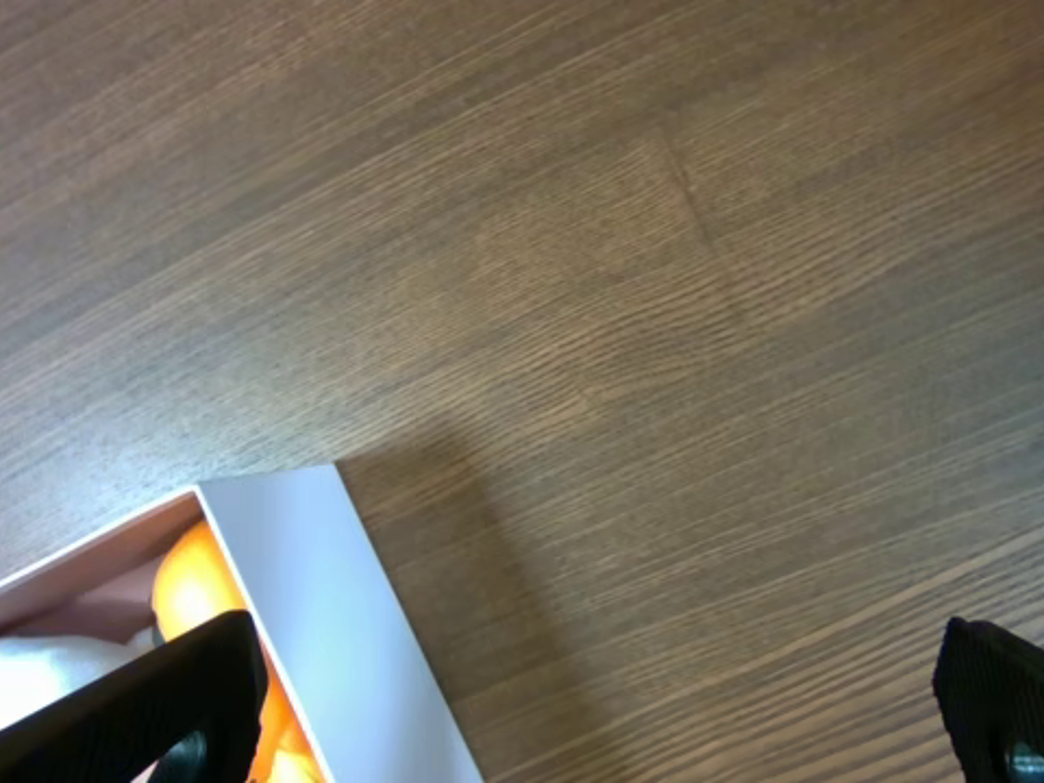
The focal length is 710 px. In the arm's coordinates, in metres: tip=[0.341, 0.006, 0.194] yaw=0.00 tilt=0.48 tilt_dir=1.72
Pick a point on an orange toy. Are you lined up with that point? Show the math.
Orange toy: at (196, 594)
Spot straight below the gripper: (655, 494)
Offset right in the picture ≈ -0.164 m
Offset up in the picture ≈ -0.034 m
Picture right, in the arm's axes = (cos(yaw), sin(yaw)) = (cos(0.00), sin(0.00)) = (1.000, 0.000)
Picture up, in the arm's axes = (-sin(yaw), cos(yaw)) = (0.000, 1.000)
Move = offset right · picture right + offset up · picture up = -0.164 · (1.000, 0.000) + (-0.034) · (0.000, 1.000) = (-0.164, -0.034) m
Target = tip + move = (0.341, 0.006) + (-0.164, -0.034) = (0.177, -0.028) m
Distance to move = √((-0.164)² + (-0.034)²) = 0.167 m
Lined up (within 0.02 m)? 0.167 ≥ 0.02, so no
